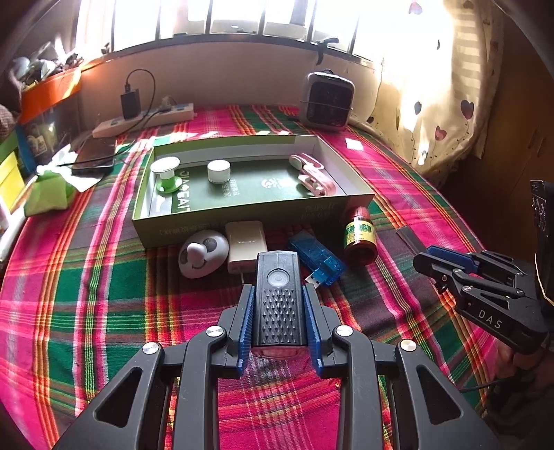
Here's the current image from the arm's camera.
Q1. How wide is the white cap located at [220, 168], so I know how far to open the claw in centimeters? Reply in plain English.
A1. From the image, the width of the white cap located at [220, 168] is estimated at 2.7 cm.

